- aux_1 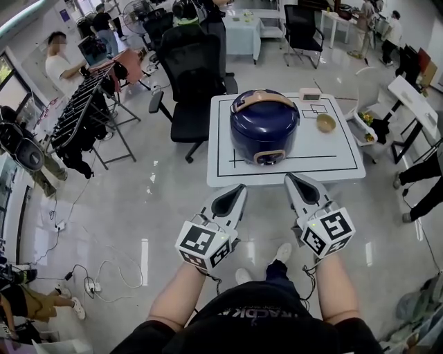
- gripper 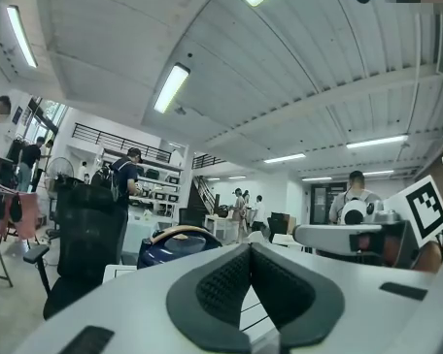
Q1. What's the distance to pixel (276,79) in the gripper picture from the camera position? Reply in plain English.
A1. Somewhere near 1.66 m.

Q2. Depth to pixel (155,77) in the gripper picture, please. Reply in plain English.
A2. About 1.93 m.

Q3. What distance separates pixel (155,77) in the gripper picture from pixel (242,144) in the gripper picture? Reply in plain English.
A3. Around 2.58 m, point to point.

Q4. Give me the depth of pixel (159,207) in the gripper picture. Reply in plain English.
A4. The depth is 6.51 m.

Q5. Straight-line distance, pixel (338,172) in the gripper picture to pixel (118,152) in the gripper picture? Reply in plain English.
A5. Best guess: 6.33 m.

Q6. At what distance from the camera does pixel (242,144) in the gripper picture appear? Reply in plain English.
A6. I'd estimate 3.87 m.

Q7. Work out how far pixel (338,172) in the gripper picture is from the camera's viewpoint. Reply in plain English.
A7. Somewhere near 4.10 m.

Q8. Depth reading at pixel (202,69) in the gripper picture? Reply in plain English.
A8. 1.74 m, roughly.

